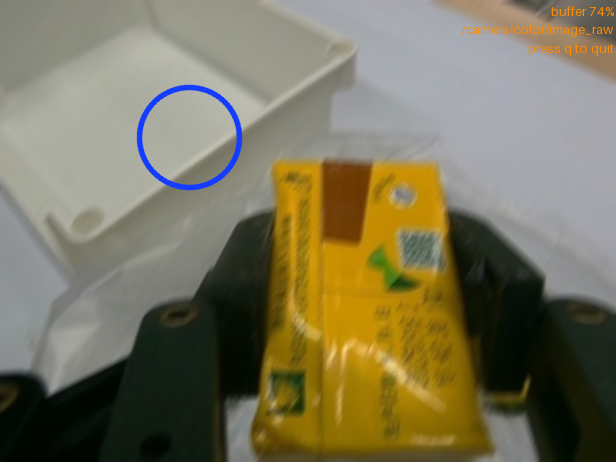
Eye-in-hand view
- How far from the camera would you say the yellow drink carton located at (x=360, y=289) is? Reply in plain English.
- Depth: 3.4 inches.
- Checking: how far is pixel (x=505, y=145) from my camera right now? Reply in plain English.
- It's roughly 11.9 inches from the lens.
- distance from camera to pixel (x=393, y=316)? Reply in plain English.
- 3.3 inches from the camera.
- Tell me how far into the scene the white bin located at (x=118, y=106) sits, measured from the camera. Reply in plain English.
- Somewhere near 14.6 inches.
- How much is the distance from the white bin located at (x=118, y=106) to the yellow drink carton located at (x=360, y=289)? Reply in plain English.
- Best guess: 14.0 inches.
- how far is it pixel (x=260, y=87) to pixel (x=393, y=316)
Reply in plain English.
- ~12.0 inches
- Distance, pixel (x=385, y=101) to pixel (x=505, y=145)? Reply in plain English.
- It's about 4.0 inches.
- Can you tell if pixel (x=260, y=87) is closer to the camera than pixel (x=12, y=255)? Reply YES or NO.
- NO
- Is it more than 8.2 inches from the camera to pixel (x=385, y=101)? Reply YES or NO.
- YES
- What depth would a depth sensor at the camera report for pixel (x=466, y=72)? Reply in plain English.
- I'd say 13.8 inches.
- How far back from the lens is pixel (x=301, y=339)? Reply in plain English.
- About 3.2 inches from the camera.
